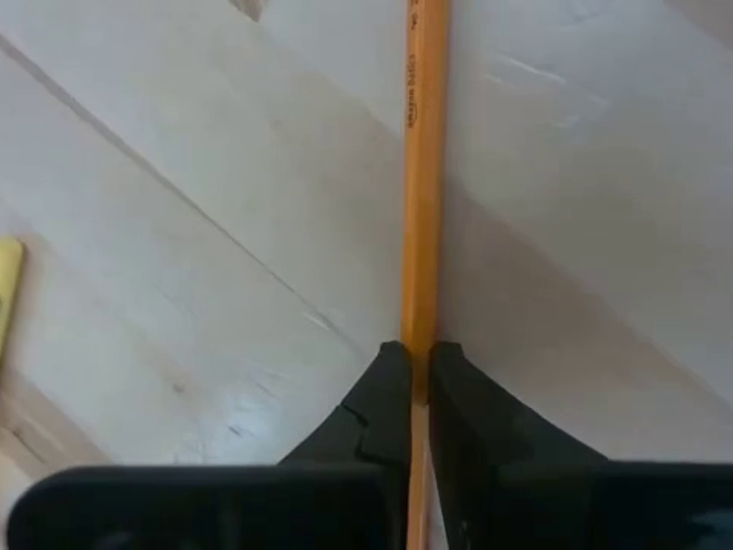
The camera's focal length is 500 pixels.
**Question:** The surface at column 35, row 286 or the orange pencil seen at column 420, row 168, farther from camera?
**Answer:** The more distant is the surface at column 35, row 286.

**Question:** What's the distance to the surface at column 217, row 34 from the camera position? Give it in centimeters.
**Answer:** Estimated at 11 centimeters.

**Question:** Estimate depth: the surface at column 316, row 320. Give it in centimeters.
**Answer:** 12 centimeters from the camera.

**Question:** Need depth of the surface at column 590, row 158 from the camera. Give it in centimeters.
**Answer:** The depth is 9 centimeters.

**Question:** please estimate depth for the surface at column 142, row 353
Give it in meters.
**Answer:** Around 0.14 meters.

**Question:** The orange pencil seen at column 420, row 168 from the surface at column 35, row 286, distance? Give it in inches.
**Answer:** Just about 5 inches.

